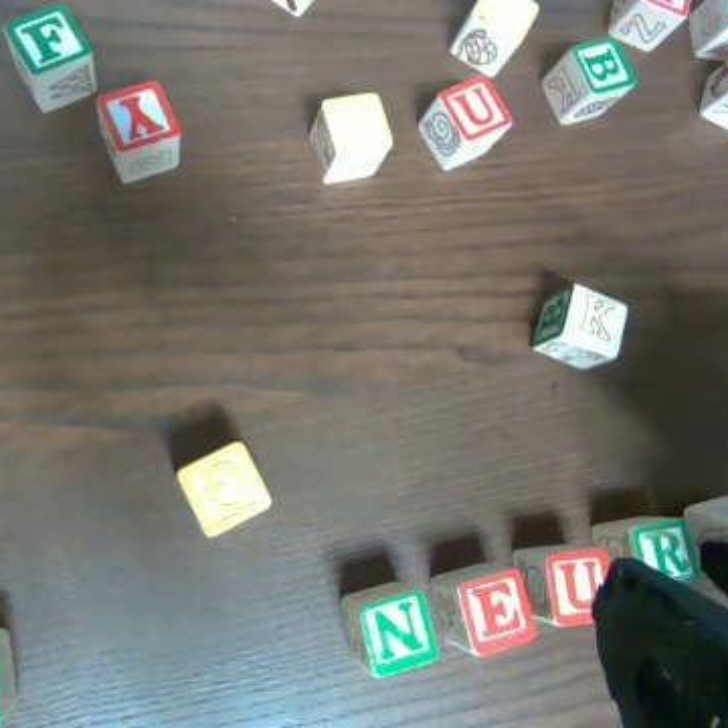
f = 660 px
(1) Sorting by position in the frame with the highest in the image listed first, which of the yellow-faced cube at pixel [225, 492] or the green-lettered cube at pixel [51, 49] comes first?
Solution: The green-lettered cube.
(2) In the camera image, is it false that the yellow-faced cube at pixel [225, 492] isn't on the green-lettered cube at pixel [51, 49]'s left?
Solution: No.
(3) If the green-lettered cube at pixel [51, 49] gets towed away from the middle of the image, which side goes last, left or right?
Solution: Right.
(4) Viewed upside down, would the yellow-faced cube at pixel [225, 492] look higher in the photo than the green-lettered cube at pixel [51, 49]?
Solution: Yes.
